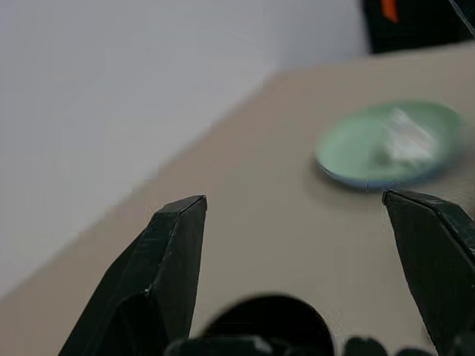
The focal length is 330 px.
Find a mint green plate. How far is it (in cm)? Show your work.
Location: (348, 151)
Edges: (317, 161), (462, 127)
Apparent size = sqrt((462 - 317)**2 + (161 - 127)**2) = 149 px
Physical size ~ 19.2 cm
Depth = focal length * physical size / apparent size = 330 * 19.2 / 149 = 42.5 cm
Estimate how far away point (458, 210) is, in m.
0.076
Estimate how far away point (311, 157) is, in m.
0.509
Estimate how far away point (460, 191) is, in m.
0.347
